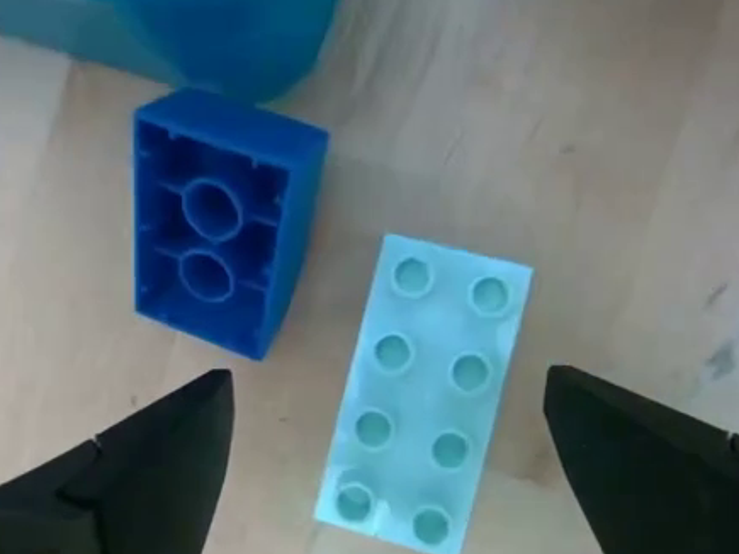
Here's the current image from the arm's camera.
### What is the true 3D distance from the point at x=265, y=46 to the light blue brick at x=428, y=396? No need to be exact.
0.08 m

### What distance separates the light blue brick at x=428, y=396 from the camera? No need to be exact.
0.11 m

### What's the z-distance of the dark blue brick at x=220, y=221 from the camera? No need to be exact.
0.11 m

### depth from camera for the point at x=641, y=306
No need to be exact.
0.12 m

